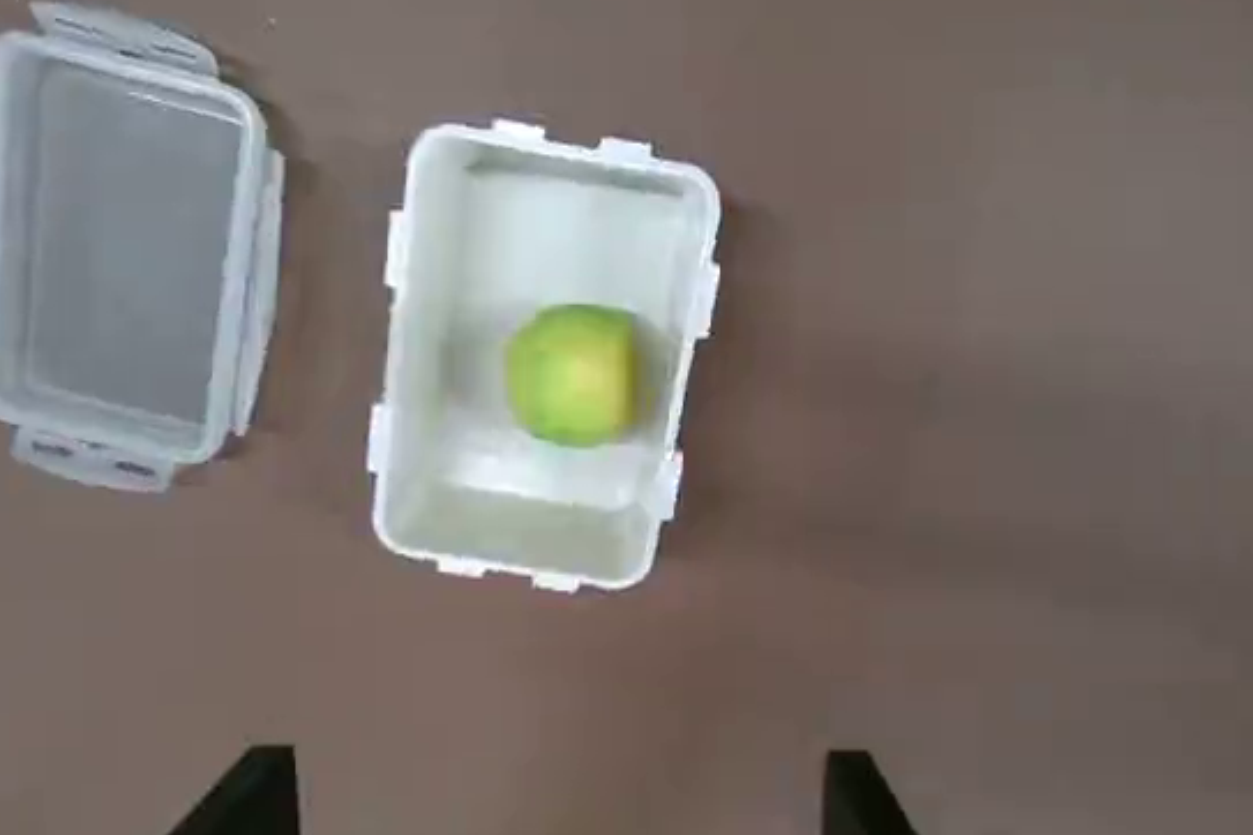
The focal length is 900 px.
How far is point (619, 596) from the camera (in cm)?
59.6
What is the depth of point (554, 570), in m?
0.482
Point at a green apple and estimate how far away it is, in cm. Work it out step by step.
Pixel: (575, 377)
Endpoints: (574, 305), (574, 446)
Span in the image = 446 - 305 = 141 px
True span: about 7.8 cm
Distance = focal length * true span / span in the image = 900 * 7.8 / 141 = 49.8 cm
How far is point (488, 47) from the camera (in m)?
0.507
